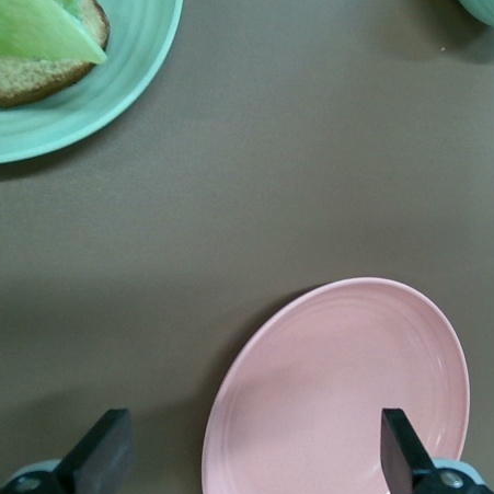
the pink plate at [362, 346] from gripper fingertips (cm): 13.8
